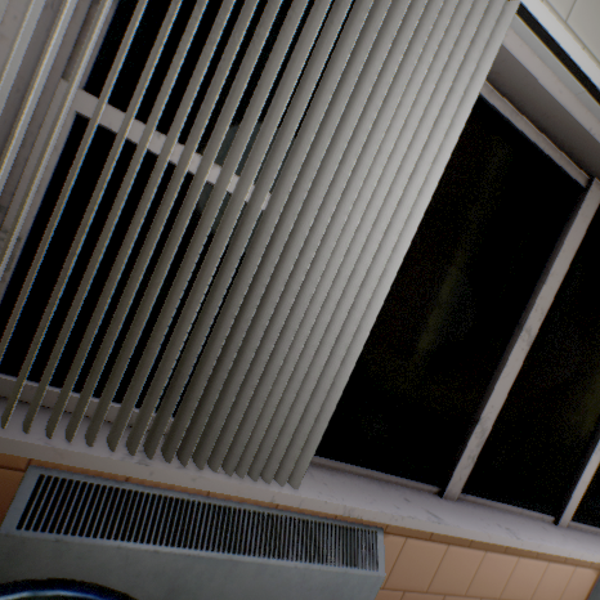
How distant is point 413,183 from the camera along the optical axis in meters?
1.24

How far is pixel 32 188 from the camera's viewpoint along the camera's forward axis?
3.14ft

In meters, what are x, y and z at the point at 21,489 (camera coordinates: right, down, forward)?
(-0.71, 0.49, 1.10)

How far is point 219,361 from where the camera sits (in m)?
1.18

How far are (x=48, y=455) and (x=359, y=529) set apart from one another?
1064 millimetres

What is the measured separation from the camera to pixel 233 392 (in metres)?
1.16

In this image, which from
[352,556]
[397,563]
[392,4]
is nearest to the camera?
[392,4]

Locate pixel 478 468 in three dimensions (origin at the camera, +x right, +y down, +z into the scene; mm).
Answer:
(892, 842, 1917)

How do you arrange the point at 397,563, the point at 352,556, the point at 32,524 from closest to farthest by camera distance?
1. the point at 32,524
2. the point at 352,556
3. the point at 397,563

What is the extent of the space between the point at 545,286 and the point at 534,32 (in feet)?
3.26

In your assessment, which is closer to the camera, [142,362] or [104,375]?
[142,362]

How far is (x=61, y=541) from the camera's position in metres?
1.07

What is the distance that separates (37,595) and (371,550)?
1.20 metres

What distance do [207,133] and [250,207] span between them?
368 millimetres

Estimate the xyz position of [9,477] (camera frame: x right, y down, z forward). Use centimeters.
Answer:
(-77, 48, 115)

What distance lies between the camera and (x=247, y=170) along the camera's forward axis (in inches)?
43.8

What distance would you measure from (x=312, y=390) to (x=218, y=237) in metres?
0.51

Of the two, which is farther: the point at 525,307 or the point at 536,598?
the point at 536,598

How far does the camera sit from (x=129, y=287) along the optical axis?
106cm

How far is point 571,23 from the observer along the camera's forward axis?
57.9 inches

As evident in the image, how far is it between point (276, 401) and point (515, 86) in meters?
1.43

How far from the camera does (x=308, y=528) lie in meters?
1.39

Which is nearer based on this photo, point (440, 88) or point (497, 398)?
point (440, 88)
